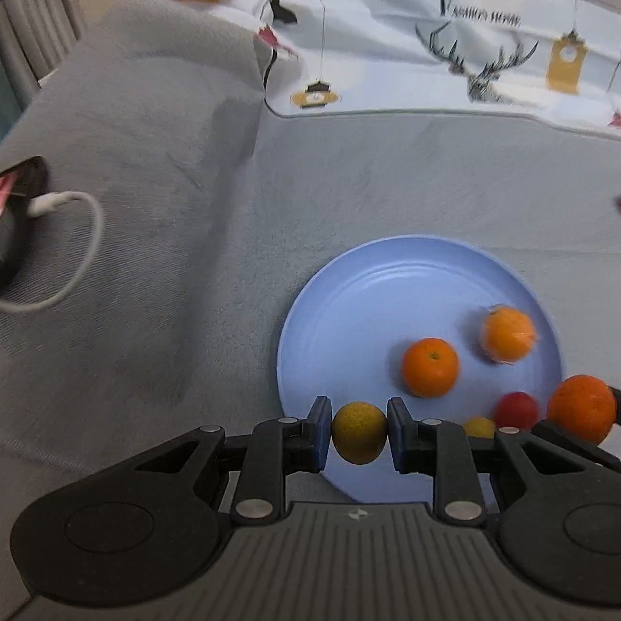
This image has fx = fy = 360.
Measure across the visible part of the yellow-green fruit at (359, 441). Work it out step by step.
True size ≈ 2.4 cm
Edge pixels: (359, 401), (359, 465)
Apparent size = 465 − 401 = 64 px
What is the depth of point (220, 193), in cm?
25.4
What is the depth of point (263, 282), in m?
0.262
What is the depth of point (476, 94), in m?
0.401
